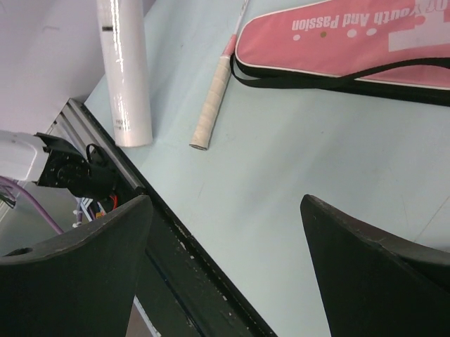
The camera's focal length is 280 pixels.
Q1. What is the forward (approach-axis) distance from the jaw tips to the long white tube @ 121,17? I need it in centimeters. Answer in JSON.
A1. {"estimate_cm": 34.3}

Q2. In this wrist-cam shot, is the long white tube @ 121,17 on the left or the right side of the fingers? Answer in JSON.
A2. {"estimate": "left"}

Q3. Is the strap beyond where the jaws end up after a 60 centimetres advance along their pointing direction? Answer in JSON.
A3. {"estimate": false}

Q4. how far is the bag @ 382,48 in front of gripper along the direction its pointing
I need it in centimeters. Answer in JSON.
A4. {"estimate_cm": 25.5}

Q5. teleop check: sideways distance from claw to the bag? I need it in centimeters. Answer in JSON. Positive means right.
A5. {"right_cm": 19.6}

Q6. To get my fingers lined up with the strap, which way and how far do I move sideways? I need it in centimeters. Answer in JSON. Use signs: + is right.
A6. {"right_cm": 9.5}

